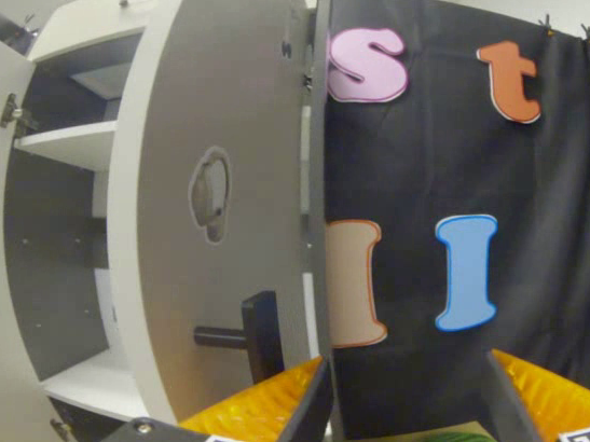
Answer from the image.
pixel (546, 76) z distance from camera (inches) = 27.5
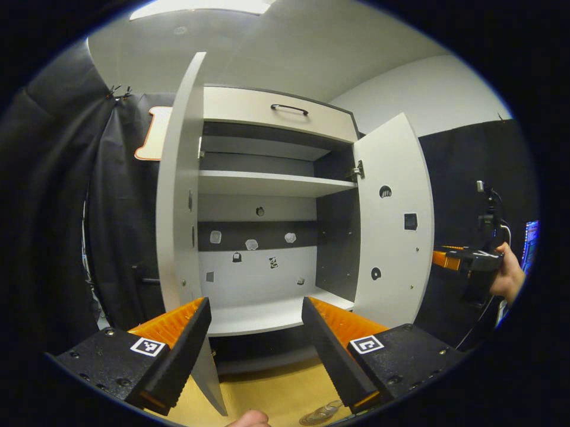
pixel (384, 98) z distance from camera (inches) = 61.0
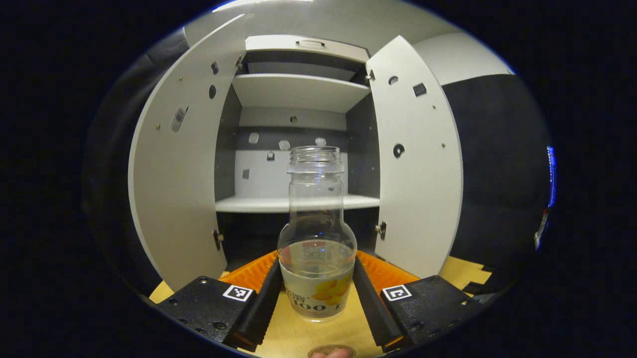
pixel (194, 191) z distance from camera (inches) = 9.1
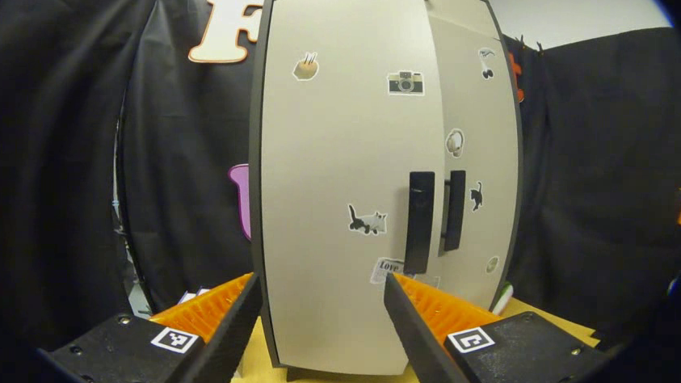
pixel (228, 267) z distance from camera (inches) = 26.8
